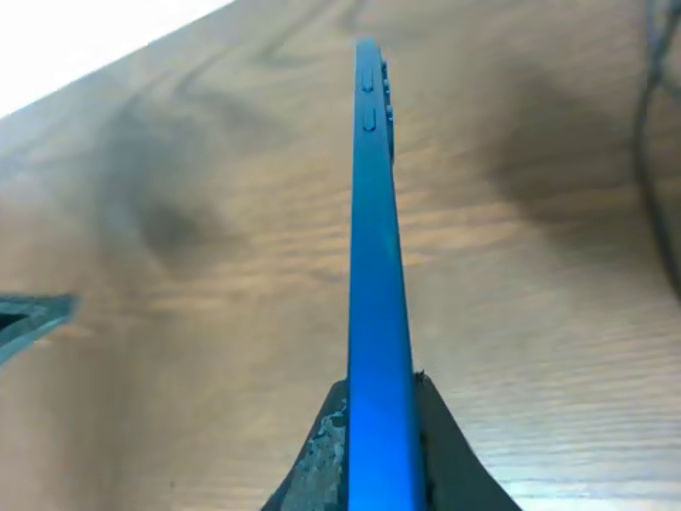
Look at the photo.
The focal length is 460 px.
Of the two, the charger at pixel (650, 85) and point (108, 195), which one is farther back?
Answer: point (108, 195)
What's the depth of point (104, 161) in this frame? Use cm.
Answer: 53.9
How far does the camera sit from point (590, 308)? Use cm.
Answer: 27.9
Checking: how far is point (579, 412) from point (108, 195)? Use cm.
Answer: 49.5
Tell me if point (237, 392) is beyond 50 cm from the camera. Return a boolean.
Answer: false
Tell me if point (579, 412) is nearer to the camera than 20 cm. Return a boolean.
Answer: false
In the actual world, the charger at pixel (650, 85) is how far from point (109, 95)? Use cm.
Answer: 56.5
